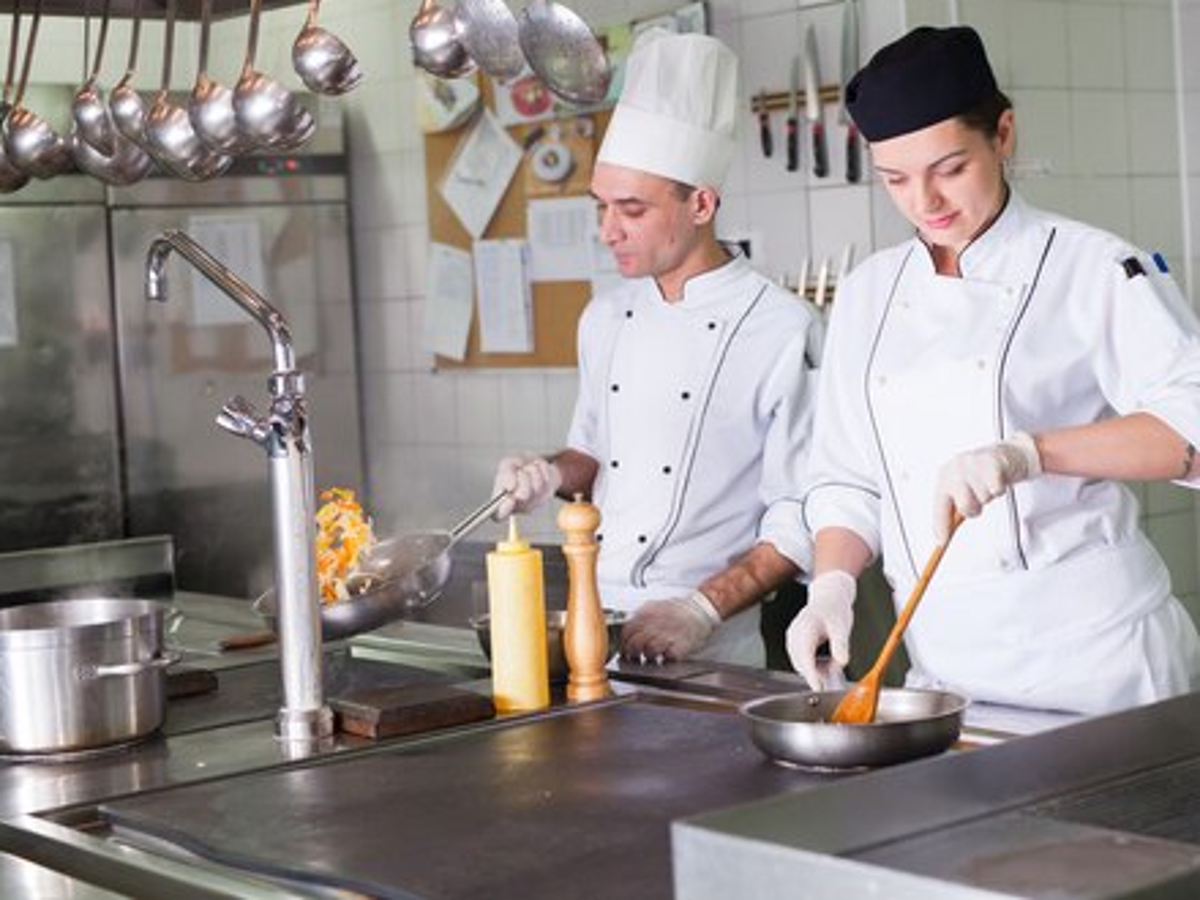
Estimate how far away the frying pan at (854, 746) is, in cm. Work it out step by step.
Edges: (744, 726), (964, 723)
True size parallel to the image plane ≈ 22.9 cm
Size in the image = √((964 − 744)² + (726 − 723)²) = 220 px
Focal length ≈ 2080 px
Depth = focal length × true size / size in the image = 2080 × 22.9 / 220 = 216.5 cm
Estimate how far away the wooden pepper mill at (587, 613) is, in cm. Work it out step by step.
Edges: (577, 497), (589, 703)
True size parallel to the image plane ≈ 26.4 cm
Size in the image = √((589 − 577)² + (703 − 497)²) = 206 px
Depth = focal length × true size / size in the image = 2080 × 26.4 / 206 = 266.6 cm
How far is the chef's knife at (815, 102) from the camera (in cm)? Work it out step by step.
Edges: (806, 27), (823, 178)
True size parallel to the image plane ≈ 37.3 cm
Size in the image = √((823 − 806)² + (178 − 27)²) = 152 px
Depth = focal length × true size / size in the image = 2080 × 37.3 / 152 = 510.4 cm
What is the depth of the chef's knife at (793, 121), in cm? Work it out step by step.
Edges: (794, 59), (791, 172)
True size parallel to the image plane ≈ 28.0 cm
Size in the image = √((794 − 791)² + (172 − 59)²) = 113 px
Depth = focal length × true size / size in the image = 2080 × 28.0 / 113 = 515.4 cm
